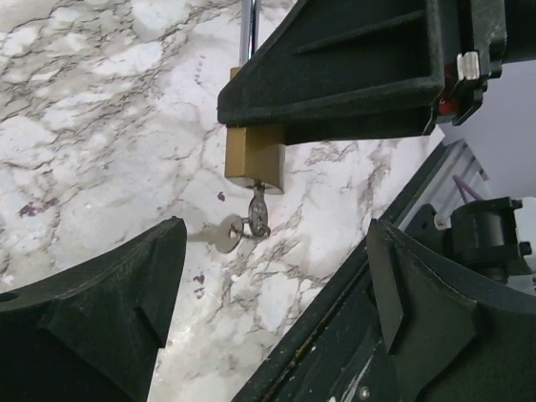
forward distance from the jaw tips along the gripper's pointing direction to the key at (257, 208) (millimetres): 15
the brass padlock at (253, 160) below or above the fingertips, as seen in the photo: above
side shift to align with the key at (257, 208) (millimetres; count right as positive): -9
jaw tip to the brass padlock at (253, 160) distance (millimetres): 29
